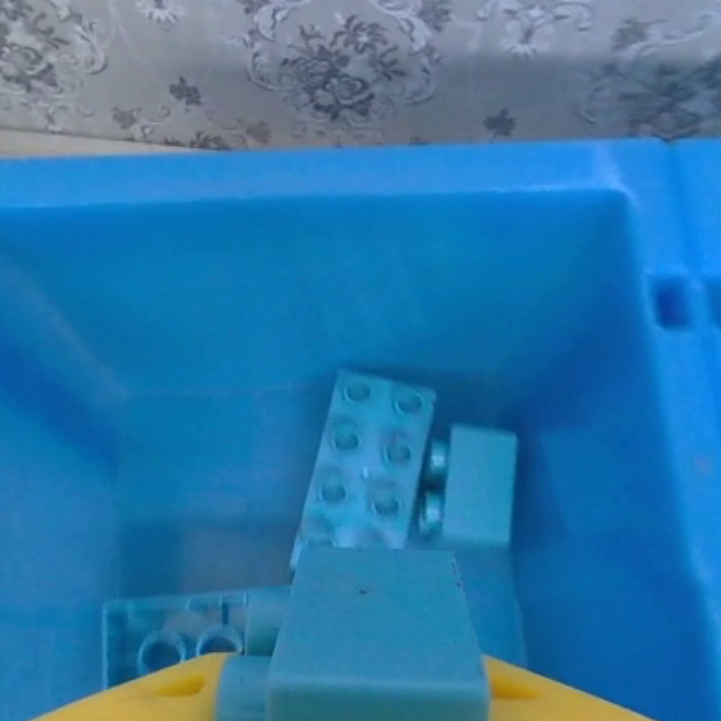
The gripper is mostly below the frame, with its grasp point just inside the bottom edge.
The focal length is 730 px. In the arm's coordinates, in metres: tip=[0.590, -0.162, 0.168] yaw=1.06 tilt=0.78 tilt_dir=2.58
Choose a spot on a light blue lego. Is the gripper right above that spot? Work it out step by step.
Light blue lego: at (371, 627)
Where the gripper would land: (343, 697)
Gap right in the picture ≈ 0.001 m
Gap up in the picture ≈ 0.006 m
Picture right, in the arm's axes = (cos(yaw), sin(yaw)) = (cos(1.06), sin(1.06)) = (0.489, 0.872)
Picture up, in the arm's axes = (-sin(yaw), cos(yaw)) = (-0.872, 0.489)
Move = gap right · picture right + gap up · picture up = 0.001 · (0.489, 0.872) + 0.006 · (-0.872, 0.489) = (-0.005, 0.004) m
Goal = tip + move = (0.590, -0.162) + (-0.005, 0.004) = (0.585, -0.158) m
Distance to move = √((-0.005)² + 0.004²) = 0.006 m
Lined up (within 0.02 m)? 0.006 < 0.02, so yes
